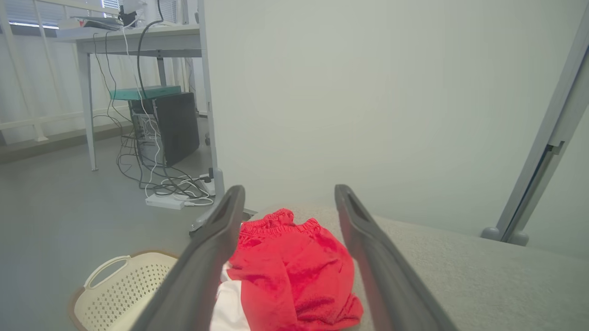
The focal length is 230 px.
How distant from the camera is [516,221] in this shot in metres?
0.612

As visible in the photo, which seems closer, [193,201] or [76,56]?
[193,201]

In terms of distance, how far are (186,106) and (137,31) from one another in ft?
3.171

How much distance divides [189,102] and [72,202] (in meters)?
1.058

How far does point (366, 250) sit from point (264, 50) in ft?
2.467

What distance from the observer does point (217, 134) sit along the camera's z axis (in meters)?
0.883

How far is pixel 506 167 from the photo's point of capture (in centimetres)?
56.5

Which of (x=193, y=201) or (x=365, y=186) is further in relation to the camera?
(x=193, y=201)

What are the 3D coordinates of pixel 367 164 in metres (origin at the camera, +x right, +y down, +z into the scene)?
(0.230, -0.035, 0.702)

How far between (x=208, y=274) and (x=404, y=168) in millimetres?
694

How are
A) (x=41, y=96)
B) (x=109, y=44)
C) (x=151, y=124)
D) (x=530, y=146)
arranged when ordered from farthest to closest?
(x=41, y=96), (x=151, y=124), (x=109, y=44), (x=530, y=146)

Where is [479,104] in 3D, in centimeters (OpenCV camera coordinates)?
(45.5, -17.7, 54.0)

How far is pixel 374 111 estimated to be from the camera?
64.0 cm

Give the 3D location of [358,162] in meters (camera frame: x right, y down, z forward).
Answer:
(0.202, -0.042, 0.710)

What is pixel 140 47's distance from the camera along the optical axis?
92.2 cm

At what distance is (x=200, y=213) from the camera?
1.100 metres

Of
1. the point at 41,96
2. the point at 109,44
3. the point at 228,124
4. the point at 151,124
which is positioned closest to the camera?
the point at 228,124

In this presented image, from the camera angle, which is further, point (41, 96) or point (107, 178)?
point (41, 96)

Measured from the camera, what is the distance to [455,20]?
500mm

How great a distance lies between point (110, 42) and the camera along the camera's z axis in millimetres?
971

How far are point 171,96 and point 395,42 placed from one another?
150.2 cm

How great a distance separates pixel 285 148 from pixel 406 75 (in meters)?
0.418

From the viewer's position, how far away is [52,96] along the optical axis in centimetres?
178.7
